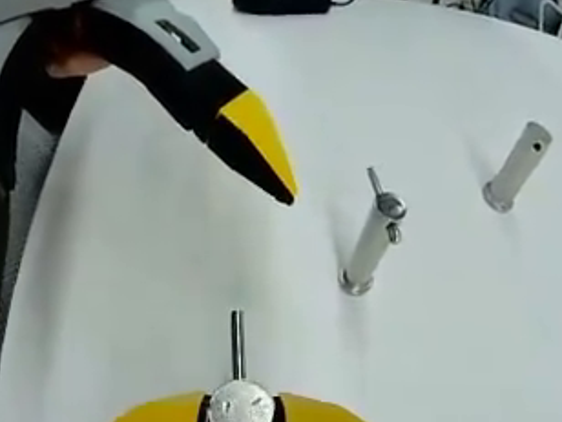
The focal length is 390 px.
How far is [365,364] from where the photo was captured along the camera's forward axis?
0.169 metres

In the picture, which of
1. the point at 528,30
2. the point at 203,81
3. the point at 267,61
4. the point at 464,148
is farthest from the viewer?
the point at 528,30

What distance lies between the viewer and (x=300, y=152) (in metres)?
0.250

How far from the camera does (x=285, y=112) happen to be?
0.275 meters

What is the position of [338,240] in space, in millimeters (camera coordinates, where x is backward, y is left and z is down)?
(-211, -32, 16)

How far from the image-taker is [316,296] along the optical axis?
18.9cm

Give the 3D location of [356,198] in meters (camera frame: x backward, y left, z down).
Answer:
(-0.231, -0.046, -0.008)

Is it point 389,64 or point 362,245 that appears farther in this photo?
point 389,64

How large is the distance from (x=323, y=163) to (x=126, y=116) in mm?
148

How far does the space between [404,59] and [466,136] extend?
11.2 centimetres

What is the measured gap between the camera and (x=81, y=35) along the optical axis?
157 mm

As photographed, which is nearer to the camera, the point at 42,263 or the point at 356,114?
the point at 42,263

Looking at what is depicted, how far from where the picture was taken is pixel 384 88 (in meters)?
0.308

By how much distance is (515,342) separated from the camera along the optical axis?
17.9 centimetres

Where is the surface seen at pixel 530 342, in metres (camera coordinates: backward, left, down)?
(-0.179, -0.147, 0.072)

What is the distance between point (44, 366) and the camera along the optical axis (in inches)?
5.93

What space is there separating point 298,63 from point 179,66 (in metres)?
0.195

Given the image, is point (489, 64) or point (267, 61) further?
point (489, 64)

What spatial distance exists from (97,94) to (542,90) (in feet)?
1.532

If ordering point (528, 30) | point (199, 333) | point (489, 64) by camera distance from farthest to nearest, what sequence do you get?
point (528, 30) → point (489, 64) → point (199, 333)

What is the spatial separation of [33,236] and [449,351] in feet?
0.794

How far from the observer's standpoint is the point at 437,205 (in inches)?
9.20

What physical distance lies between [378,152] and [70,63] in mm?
200
